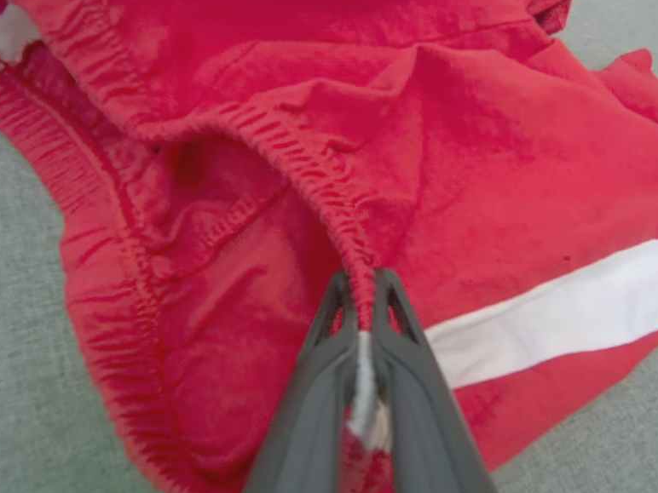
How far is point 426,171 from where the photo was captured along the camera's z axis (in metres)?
0.15

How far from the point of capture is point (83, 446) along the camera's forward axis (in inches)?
4.11

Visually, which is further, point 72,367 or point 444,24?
point 444,24

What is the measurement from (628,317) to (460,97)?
0.10m

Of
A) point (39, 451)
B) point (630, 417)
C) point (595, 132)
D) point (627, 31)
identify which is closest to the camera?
point (39, 451)

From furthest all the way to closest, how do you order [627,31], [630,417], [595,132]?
[627,31] → [595,132] → [630,417]

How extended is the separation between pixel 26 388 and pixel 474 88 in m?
0.17

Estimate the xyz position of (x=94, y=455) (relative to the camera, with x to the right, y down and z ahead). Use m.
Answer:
(-0.056, 0.050, 0.104)

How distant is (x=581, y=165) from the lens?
16.6 cm

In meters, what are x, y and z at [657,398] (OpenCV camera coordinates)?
(0.113, 0.053, 0.138)

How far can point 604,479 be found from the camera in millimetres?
121

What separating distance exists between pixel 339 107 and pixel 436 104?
4.4cm

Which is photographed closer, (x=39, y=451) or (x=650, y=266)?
(x=39, y=451)

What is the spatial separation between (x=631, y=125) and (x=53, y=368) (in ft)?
0.75

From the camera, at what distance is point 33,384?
109 millimetres

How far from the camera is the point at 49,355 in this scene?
0.370 feet

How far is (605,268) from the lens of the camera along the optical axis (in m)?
0.15

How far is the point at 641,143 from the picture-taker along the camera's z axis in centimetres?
17.1

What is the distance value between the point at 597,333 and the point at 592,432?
33 mm

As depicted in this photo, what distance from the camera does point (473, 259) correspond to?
0.14 m

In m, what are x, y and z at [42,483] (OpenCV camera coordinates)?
(-0.066, 0.054, 0.100)

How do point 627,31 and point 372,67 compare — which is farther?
point 627,31

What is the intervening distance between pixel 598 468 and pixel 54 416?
0.15 m
